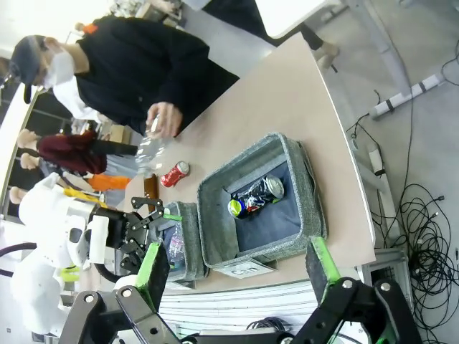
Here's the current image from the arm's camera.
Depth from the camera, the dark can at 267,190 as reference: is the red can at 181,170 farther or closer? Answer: farther
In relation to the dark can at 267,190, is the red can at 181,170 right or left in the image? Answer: left
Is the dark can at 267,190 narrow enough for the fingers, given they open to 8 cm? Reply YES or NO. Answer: YES.
